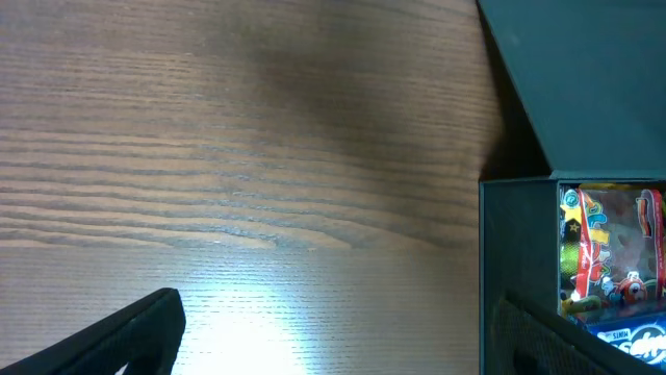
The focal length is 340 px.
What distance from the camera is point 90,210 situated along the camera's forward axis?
9.47 inches

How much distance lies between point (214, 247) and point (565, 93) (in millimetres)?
284

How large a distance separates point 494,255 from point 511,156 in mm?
89

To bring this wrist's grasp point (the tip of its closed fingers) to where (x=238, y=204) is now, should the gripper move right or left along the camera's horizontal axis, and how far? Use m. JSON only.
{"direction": "left", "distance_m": 0.073}

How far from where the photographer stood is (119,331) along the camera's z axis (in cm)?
6.9

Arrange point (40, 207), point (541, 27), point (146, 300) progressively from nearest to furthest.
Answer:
point (146, 300)
point (40, 207)
point (541, 27)

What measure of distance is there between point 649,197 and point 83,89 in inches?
16.53

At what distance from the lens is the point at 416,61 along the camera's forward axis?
281 mm

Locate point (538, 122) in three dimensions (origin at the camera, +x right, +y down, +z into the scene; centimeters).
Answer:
(13.7, -4.5, 22.7)

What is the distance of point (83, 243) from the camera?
0.786 feet

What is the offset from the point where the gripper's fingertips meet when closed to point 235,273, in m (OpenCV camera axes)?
(-0.075, 0.031, 0.161)

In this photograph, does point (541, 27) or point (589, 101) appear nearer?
point (589, 101)

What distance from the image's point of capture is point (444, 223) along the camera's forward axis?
283 millimetres

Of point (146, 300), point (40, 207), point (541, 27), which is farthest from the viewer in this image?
point (541, 27)

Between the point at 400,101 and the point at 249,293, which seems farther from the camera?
the point at 400,101

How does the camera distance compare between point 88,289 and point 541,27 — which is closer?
point 88,289

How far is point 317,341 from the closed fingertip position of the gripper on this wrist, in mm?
192

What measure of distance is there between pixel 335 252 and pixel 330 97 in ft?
0.404

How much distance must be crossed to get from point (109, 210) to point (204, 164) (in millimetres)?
74

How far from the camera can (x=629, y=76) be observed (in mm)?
266

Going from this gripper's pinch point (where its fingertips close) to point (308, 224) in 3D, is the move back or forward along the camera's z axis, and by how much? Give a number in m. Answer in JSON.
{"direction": "forward", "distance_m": 0.170}

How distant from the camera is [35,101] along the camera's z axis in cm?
23.6

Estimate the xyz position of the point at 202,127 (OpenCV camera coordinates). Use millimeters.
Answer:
(-100, -46, 253)

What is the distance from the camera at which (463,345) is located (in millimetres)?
285

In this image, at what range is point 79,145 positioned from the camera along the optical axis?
240mm

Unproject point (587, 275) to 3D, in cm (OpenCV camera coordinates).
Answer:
(17.8, 6.2, 23.7)

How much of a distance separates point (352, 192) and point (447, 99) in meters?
0.114
